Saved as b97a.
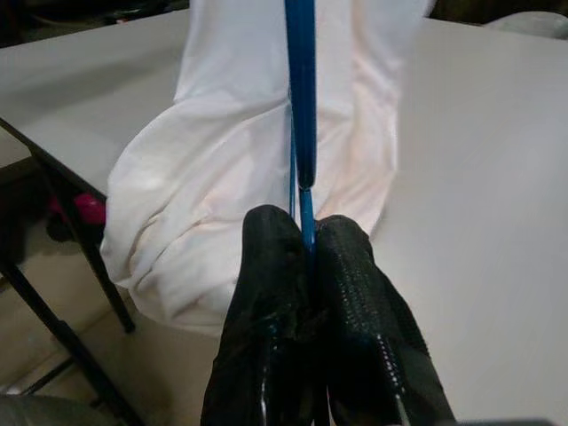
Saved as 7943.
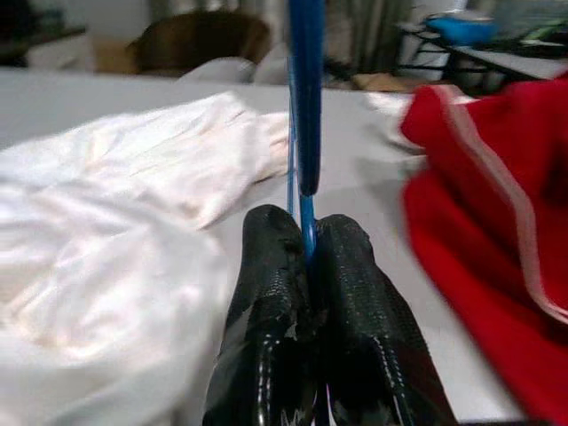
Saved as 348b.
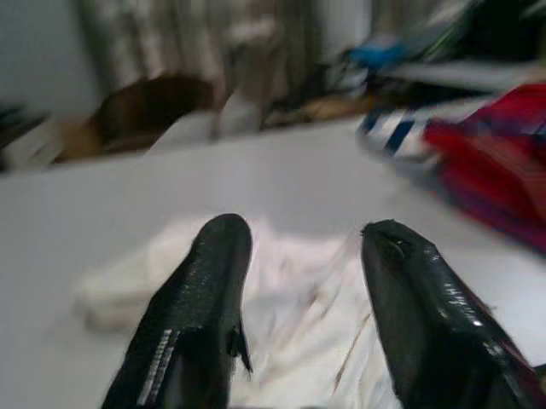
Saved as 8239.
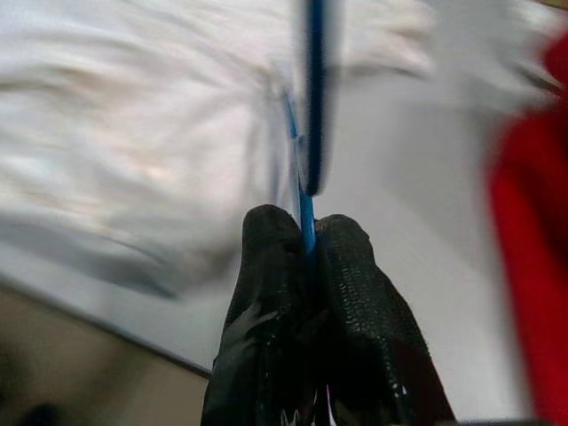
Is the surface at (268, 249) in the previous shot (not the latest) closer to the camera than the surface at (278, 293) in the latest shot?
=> no
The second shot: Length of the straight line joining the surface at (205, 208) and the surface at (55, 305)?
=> 5.4 inches
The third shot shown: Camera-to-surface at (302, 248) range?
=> 14.7 inches
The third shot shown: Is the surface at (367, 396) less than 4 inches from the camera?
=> no
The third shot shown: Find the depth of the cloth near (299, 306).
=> 11.6 inches
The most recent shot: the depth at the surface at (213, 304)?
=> 6.8 inches
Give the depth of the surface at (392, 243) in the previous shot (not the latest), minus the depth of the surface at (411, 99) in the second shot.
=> -9.7 inches
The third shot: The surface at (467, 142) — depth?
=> 16.0 inches
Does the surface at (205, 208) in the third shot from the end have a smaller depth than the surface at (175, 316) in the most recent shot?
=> no
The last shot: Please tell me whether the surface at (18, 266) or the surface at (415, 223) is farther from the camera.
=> the surface at (415, 223)
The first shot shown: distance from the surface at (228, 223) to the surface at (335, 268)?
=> 6.0 inches
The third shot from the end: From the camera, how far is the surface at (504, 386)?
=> 7.6 inches
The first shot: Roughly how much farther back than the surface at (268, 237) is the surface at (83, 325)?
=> 31.6 inches
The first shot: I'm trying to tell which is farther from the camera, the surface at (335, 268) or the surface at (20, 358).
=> the surface at (20, 358)
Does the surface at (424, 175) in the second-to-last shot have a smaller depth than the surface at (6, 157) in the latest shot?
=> no
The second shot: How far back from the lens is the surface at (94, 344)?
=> 6.8 inches
